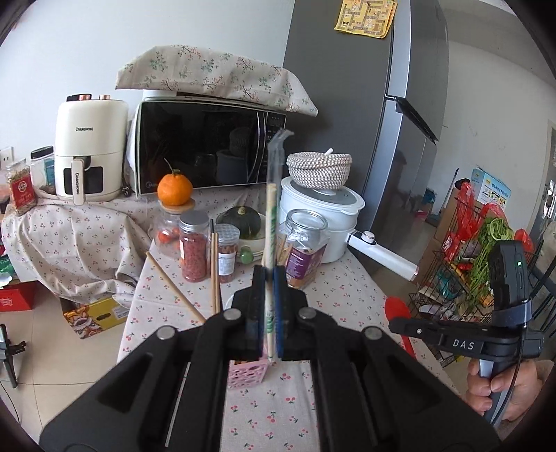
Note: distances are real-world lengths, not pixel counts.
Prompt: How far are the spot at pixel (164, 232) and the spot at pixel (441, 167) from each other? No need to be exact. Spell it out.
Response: Two hundred eighty-two centimetres

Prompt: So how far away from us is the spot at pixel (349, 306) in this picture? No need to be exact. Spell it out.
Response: Forty-three centimetres

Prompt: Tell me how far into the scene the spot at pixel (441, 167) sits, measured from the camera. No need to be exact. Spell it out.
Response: One hundred ninety centimetres

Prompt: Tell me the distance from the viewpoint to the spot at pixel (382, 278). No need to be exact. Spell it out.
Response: One hundred two centimetres

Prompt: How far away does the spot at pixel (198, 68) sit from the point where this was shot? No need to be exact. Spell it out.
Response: Forty centimetres

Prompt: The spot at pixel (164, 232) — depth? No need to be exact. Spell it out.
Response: Forty-six centimetres

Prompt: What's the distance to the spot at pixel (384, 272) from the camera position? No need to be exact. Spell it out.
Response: One hundred six centimetres

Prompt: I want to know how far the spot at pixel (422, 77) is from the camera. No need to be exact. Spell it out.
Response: Forty-nine centimetres

